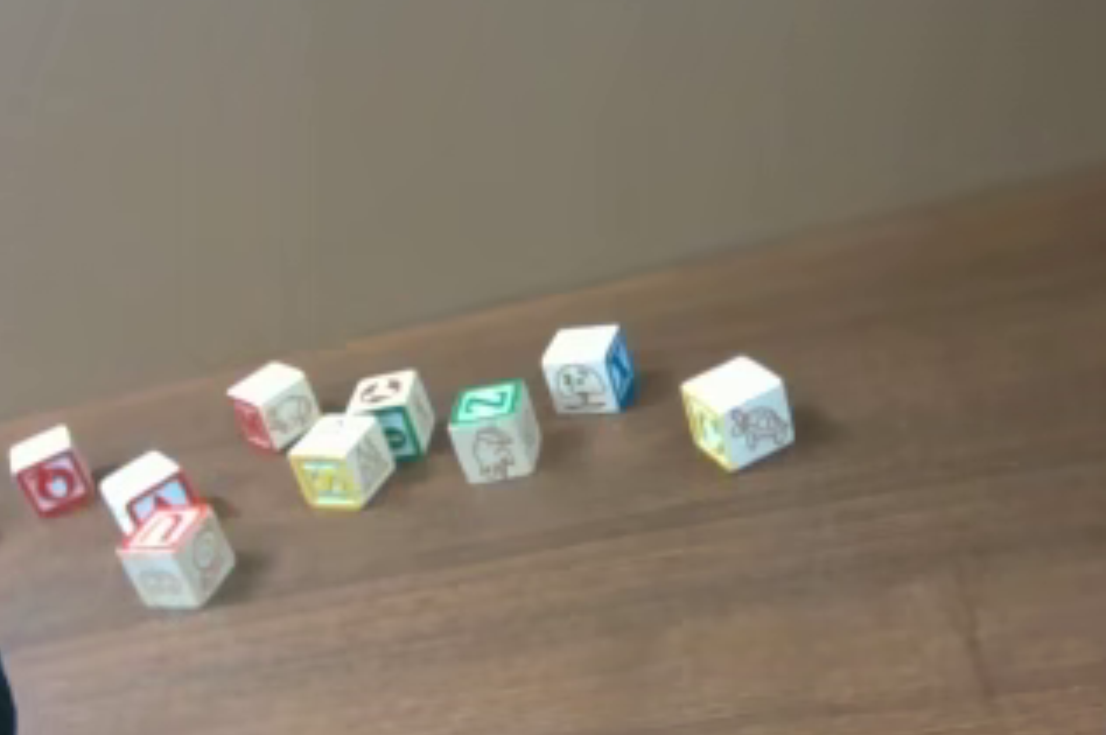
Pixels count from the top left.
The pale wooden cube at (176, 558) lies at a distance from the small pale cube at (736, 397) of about 22.9 centimeters.
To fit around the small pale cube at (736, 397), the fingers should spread 3.9 centimeters.
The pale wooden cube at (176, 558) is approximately 4.0 centimeters in width.
